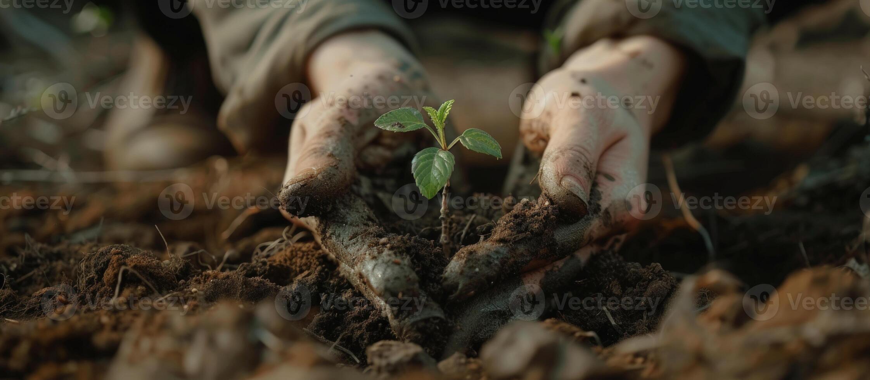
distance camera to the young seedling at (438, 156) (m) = 0.392
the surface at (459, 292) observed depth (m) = 0.377
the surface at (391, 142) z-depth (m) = 0.477
